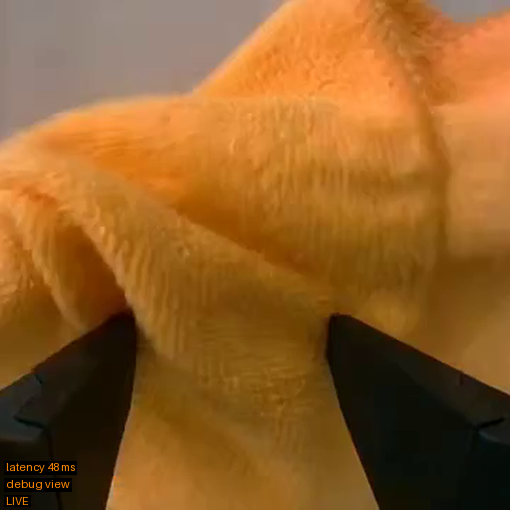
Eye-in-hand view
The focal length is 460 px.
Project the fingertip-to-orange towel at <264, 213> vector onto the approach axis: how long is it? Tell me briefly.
About 0.5 centimetres along the axis.
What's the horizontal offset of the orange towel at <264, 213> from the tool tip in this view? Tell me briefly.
Probably 0.5 centimetres to the right.
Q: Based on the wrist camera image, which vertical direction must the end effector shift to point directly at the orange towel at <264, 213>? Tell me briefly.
Head up to aim at the orange towel at <264, 213>.
